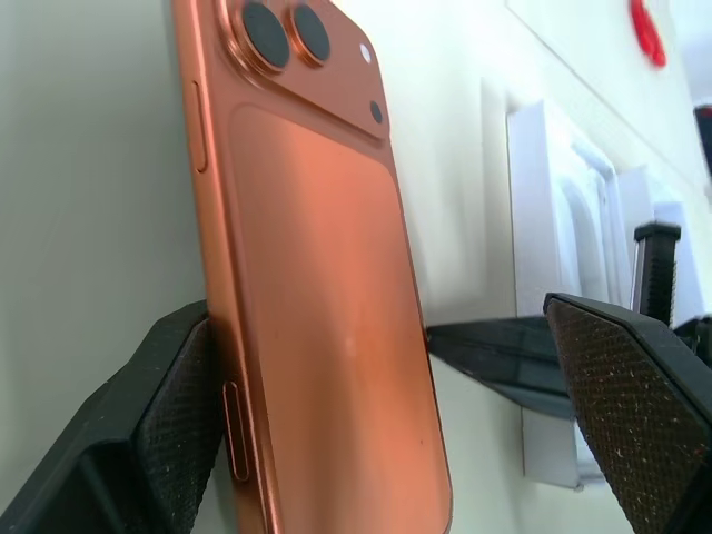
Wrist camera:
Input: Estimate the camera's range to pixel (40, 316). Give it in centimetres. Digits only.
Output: 8.0
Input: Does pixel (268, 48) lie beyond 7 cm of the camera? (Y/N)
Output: Y
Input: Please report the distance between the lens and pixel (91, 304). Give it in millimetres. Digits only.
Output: 87
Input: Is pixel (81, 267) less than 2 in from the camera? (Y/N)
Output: N
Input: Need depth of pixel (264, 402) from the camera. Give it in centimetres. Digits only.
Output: 7.9
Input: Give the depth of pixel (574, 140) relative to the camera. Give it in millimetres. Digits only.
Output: 258
